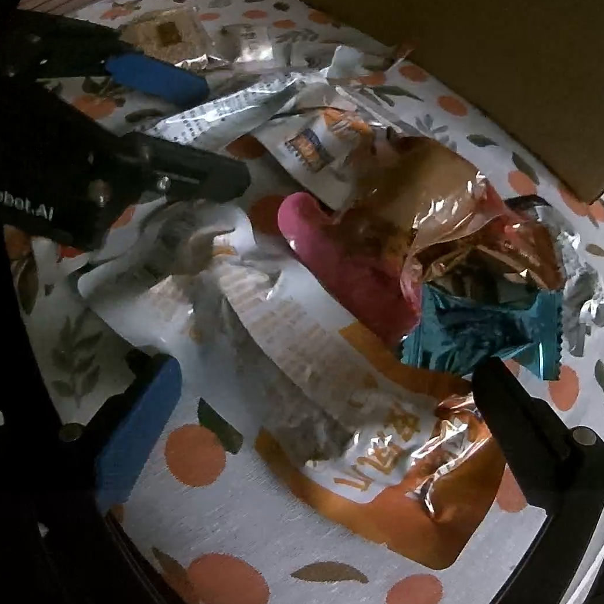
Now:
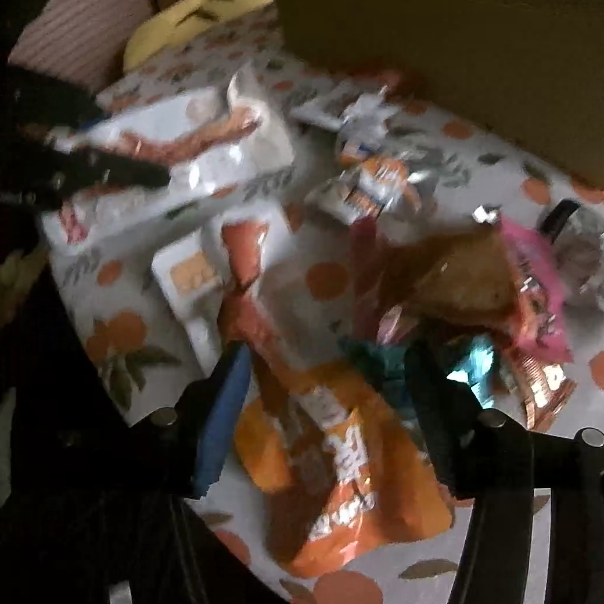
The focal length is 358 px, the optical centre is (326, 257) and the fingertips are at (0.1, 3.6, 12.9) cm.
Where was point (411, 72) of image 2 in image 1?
[418, 40]
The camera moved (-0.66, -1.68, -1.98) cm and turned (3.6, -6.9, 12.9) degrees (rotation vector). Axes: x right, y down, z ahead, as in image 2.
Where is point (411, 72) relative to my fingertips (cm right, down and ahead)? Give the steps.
Match in image 1: (418, 40)
Lens distortion: too large to triangulate
Depth by eye: about 23.4 cm
Right of the camera: about 6.3 cm
Down from the camera: about -13.6 cm
Offset = (right, down, depth) - fingertips = (6.3, -13.6, 23.4) - (0.1, 3.6, 12.9) = (6.2, -17.2, 10.5) cm
Between the fingers? no
